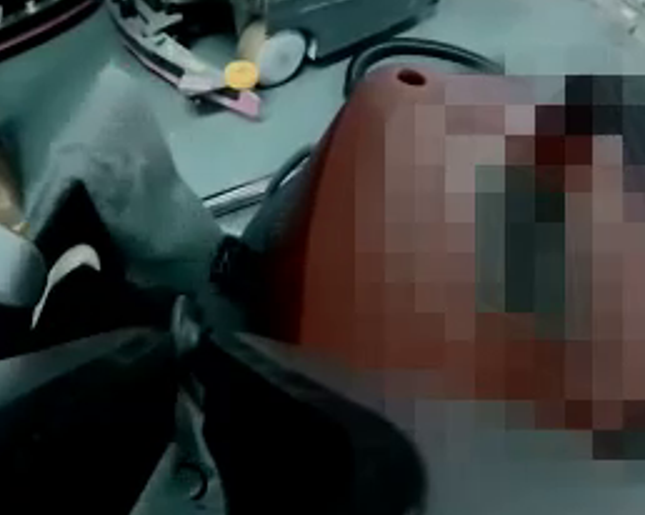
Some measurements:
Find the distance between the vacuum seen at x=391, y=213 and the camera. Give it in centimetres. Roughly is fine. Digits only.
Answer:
13
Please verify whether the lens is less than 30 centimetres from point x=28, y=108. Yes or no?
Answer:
no
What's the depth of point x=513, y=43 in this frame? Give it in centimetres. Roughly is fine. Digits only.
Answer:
92
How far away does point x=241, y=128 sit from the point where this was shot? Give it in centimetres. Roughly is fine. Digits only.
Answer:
65
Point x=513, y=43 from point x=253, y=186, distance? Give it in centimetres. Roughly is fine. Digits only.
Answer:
85
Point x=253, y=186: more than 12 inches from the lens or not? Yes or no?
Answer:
yes
